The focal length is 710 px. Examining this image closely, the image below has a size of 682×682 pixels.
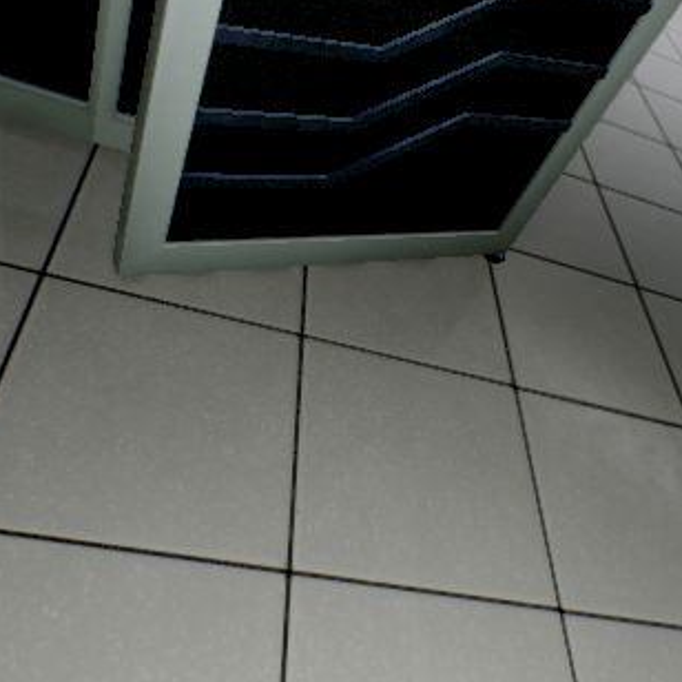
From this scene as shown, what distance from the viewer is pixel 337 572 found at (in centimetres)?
115

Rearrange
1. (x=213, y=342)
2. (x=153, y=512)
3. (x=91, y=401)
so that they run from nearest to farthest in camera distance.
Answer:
(x=153, y=512) → (x=91, y=401) → (x=213, y=342)

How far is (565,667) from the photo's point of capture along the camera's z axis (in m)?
1.18

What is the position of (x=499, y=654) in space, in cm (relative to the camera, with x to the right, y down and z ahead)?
(26, 51, 116)

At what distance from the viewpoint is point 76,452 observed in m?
1.13

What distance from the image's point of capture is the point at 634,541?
4.63 feet

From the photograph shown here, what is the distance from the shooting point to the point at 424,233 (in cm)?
168

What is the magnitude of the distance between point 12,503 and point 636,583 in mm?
1109

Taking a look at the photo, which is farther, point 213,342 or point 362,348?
point 362,348

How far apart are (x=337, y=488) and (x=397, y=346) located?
0.39 meters

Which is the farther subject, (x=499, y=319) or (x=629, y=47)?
(x=499, y=319)

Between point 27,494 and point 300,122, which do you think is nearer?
point 27,494

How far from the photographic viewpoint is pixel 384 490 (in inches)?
50.6

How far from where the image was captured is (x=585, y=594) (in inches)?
50.8

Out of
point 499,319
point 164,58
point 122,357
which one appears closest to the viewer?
point 164,58

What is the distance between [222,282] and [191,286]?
7 centimetres

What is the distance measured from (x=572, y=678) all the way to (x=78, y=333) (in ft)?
3.38

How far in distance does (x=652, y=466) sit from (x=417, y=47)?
1.03m

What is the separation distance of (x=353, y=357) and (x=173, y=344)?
0.36 meters

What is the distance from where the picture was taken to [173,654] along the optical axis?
3.26ft

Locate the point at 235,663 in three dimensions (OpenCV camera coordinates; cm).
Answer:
(-15, 45, 101)

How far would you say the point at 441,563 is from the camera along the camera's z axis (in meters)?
1.23

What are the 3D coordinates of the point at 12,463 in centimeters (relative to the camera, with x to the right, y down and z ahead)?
(-49, 18, 109)
